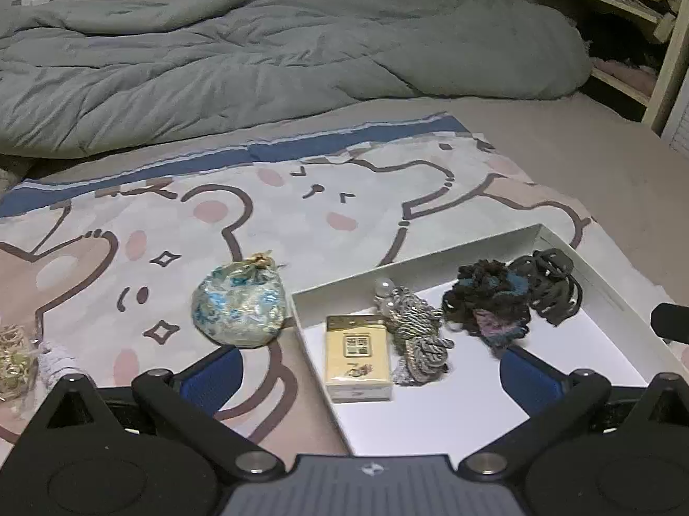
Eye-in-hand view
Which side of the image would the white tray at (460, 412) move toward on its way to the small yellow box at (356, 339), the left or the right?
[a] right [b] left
b
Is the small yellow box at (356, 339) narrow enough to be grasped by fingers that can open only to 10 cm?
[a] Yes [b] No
a
